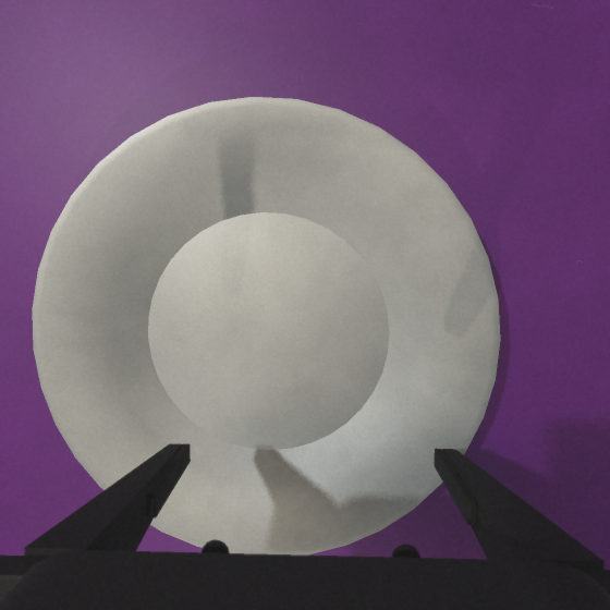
The fingertips would draw level with the surface at (487, 165) after a forward move of 4.3 cm.
Measured left/right from the fingertips, the plate seen at (268, 322) sits 1.9 cm to the left.
The plate seen at (268, 322) sits 17.9 cm from the camera.
